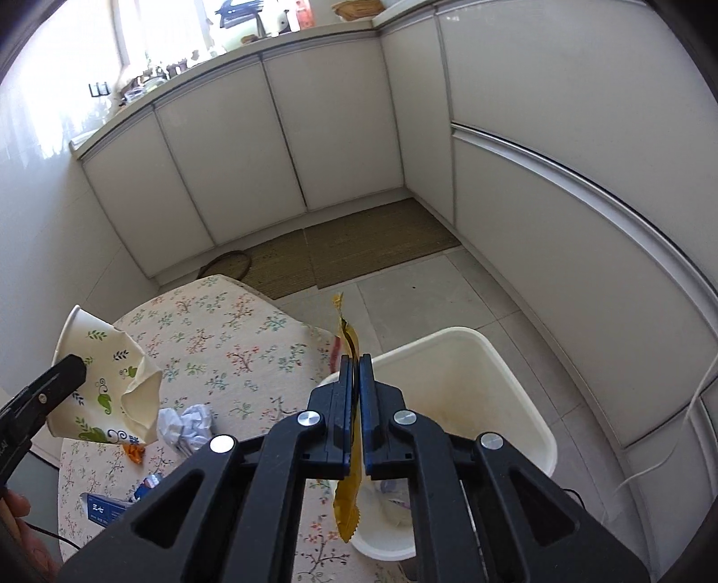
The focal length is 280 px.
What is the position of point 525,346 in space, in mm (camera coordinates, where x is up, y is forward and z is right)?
(-119, 558, 408)

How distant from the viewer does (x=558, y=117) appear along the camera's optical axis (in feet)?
0.86

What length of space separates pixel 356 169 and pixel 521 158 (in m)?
0.69

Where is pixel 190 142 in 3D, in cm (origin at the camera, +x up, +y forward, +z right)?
(53.4, 72.4, -56.1)

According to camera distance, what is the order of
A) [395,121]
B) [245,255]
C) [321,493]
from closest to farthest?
[321,493] → [395,121] → [245,255]

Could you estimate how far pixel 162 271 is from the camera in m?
1.04

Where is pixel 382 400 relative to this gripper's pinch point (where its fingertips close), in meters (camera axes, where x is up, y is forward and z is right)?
(0.000, -0.038, 0.009)

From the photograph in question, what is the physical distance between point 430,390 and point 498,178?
441 millimetres

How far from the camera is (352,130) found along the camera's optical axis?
0.86 metres

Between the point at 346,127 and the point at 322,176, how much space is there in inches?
8.29

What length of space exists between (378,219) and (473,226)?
0.46 m

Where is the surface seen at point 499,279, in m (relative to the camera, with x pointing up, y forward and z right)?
(0.047, 0.676, 0.396)

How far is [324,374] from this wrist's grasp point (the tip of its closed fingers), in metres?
0.26

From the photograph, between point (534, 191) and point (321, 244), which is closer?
point (534, 191)

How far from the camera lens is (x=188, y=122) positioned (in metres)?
0.67

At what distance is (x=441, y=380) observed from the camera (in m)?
0.38

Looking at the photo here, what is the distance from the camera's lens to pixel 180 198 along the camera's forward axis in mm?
846

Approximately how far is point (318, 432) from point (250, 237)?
1113 millimetres

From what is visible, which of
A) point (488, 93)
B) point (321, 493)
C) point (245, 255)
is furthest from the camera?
point (245, 255)

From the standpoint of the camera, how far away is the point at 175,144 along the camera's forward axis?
70.8cm

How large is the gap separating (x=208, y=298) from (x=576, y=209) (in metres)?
0.66

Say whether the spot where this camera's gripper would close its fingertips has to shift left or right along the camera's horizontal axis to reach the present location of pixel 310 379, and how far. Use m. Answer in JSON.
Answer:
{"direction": "left", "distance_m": 0.056}

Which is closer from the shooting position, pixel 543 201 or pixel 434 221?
pixel 543 201

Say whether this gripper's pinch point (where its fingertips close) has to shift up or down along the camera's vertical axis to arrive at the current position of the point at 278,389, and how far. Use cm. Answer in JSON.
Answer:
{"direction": "down", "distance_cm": 7.9}

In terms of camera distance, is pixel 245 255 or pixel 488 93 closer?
pixel 488 93

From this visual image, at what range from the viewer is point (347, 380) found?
10.3 centimetres

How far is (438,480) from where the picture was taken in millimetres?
52
